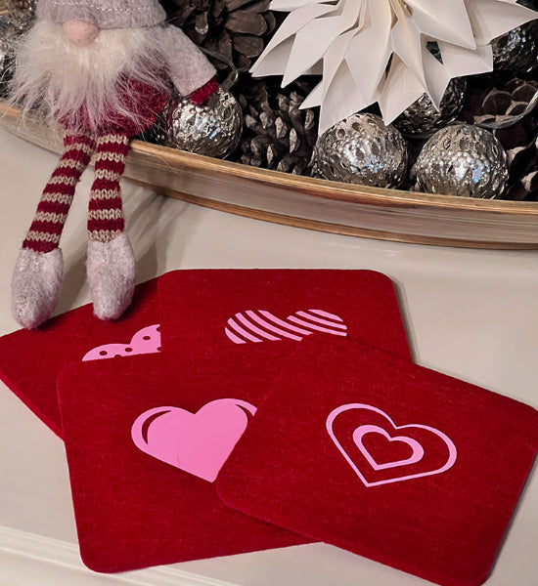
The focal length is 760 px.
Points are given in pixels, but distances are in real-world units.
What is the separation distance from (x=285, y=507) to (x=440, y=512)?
0.27ft

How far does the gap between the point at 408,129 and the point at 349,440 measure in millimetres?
268

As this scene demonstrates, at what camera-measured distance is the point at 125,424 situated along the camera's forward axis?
45cm

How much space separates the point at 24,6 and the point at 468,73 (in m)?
0.36

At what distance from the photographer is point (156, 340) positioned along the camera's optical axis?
1.66 ft

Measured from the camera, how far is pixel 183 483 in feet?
1.38

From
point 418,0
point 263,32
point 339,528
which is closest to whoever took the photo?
point 339,528

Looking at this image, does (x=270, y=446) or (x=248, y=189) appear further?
(x=248, y=189)

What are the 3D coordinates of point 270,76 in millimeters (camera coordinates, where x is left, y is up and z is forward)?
(-1, 179, 624)

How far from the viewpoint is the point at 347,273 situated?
1.82ft

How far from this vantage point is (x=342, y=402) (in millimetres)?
456

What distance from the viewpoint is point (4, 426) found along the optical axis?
464 millimetres

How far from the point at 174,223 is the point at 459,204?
23cm

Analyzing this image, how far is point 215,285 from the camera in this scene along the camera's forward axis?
1.78 feet

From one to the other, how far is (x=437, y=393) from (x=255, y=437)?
0.12 metres

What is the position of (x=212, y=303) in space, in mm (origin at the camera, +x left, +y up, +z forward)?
(39, -7, 528)

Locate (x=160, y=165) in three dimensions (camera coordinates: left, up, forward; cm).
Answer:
(8, 9, 56)

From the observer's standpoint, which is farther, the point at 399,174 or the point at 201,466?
the point at 399,174

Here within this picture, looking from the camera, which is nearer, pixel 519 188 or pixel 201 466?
pixel 201 466

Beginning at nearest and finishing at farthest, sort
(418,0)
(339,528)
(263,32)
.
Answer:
1. (339,528)
2. (418,0)
3. (263,32)

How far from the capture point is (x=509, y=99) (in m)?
0.59

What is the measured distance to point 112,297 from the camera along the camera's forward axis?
498 millimetres

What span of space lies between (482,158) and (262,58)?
7.0 inches
